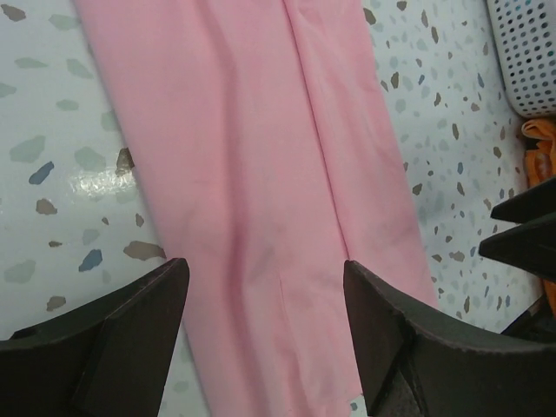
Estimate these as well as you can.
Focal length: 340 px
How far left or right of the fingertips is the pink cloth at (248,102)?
0.7 inches left
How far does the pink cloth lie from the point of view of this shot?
10.4 inches
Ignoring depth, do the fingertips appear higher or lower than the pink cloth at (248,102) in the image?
lower
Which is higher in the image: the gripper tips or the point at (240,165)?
the point at (240,165)
